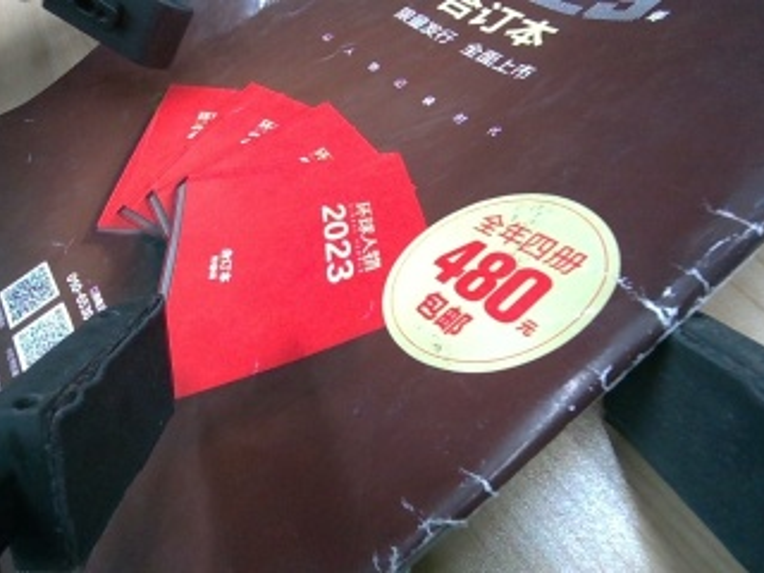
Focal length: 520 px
* **lens-to-cover @ x=612, y=134 distance:** 10.0 centimeters
* **width across the round yellow sticker @ x=502, y=280:** 4.0 centimeters
